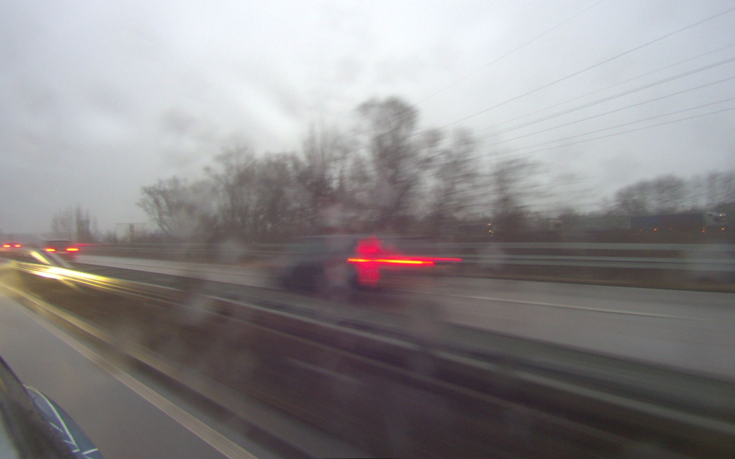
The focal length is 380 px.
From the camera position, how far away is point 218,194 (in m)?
41.2

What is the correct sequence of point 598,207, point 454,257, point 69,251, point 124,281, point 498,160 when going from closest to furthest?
point 454,257 → point 124,281 → point 598,207 → point 498,160 → point 69,251

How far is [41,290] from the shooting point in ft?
32.9

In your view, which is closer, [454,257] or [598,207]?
[454,257]

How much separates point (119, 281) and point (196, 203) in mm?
33447

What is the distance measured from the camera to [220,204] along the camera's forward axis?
40.9m

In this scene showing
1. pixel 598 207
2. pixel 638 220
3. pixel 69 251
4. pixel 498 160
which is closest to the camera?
pixel 638 220

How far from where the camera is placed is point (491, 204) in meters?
16.9

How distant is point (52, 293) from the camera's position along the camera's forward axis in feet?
30.5

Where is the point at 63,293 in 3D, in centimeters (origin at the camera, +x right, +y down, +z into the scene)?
(-707, 152, 906)

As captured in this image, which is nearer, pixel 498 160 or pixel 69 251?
pixel 498 160

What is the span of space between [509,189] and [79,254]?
82.7 feet

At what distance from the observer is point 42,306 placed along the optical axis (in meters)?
8.31

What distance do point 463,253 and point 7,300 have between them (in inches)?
431

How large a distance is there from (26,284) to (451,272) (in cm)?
1269

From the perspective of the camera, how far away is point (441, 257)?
6596mm

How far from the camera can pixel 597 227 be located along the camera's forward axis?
14836mm

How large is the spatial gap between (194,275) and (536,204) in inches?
577

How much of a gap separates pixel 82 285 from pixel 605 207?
17.1m

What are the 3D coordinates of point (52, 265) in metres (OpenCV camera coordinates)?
(-9.22, 1.08, 11.38)

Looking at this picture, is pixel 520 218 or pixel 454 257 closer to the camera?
pixel 454 257

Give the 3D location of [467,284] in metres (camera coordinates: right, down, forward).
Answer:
(1.78, 0.93, 6.42)

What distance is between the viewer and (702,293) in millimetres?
10137
